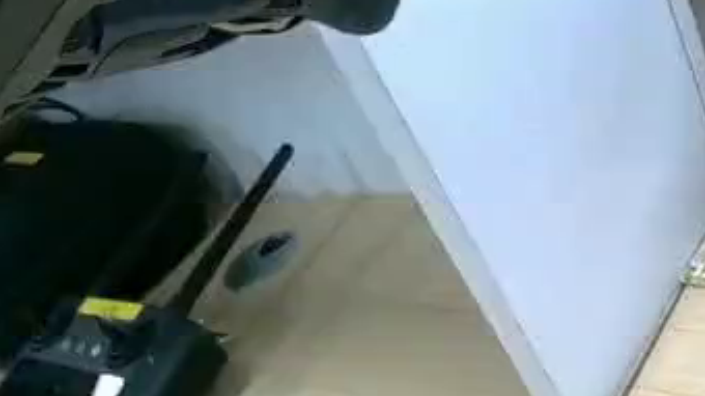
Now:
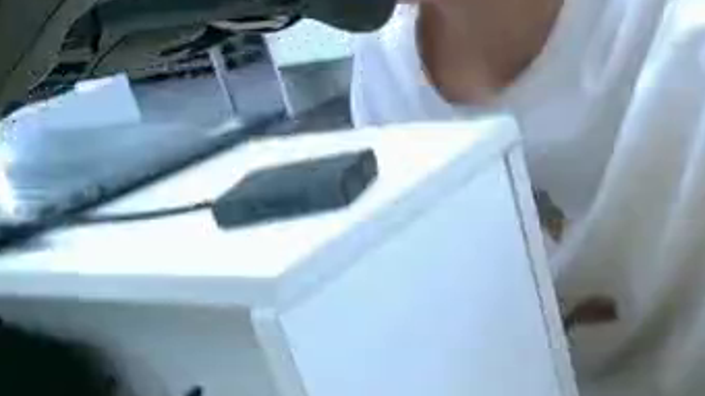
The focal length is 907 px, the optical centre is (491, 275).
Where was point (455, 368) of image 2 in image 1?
[565, 48]
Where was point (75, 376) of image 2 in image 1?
[163, 158]
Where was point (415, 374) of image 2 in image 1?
[519, 57]
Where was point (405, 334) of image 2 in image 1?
[500, 7]
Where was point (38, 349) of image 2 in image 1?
[120, 132]
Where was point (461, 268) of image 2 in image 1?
out of view
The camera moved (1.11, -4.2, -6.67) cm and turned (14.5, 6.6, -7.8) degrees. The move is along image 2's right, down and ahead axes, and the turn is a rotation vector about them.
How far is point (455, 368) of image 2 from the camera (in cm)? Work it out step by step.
Same point in image 1: (565, 48)
Lens distortion: small
With the camera's turn undone = (565, 48) rotated by (-14.5, -6.6, 7.8) degrees = (473, 287)
Shift in y = 287 - 368 = -81 px
Pixels from centre = 287 - 275 = 12 px
Depth = (focal length * move down - pixels from centre * move ahead) / shift = (907 * (-4.2) - 12 * (-6.67)) / (-81) = (-3809.4 - (-80.04)) / (-81) = -3729.36 / (-81) = 46.0 cm
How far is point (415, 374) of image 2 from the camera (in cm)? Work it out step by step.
Same point in image 1: (519, 57)
Lens distortion: small
With the camera's turn undone = (519, 57) rotated by (-14.5, -6.6, 7.8) degrees = (428, 289)
Shift in y = 289 - 374 = -85 px
Pixels from centre = 289 - 275 = 14 px
Depth = (focal length * move down - pixels from centre * move ahead) / shift = (907 * (-4.2) - 14 * (-6.67)) / (-85) = (-3809.4 - (-93.38)) / (-85) = -3716.02 / (-85) = 43.7 cm
